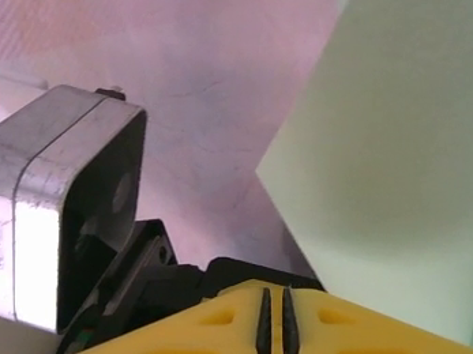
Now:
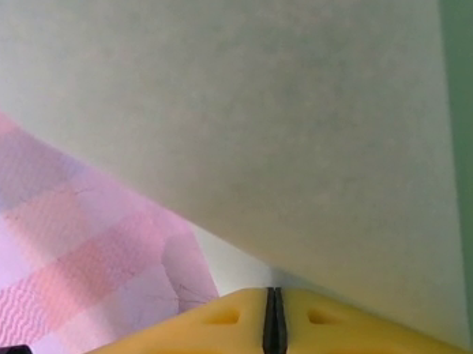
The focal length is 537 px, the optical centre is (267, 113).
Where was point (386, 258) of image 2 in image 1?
[472, 66]
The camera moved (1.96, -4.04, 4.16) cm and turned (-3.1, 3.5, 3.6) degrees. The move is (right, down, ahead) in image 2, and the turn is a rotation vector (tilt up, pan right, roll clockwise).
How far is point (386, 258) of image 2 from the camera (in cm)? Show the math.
Match in image 1: (472, 66)
Lens distortion: small
With the camera's turn undone = (472, 66) rotated by (3.1, -3.5, -3.6) degrees = (432, 26)
Shift in y = 26 - 258 = -232 px
Pixels from centre = 26 - 113 = -87 px
Depth = (focal length · move down - pixels from centre · move ahead) / shift = (537 · (-4.04) - (-87) · 4.16) / (-232) = (-2169.48 - (-361.92)) / (-232) = -1807.56 / (-232) = 7.8 cm
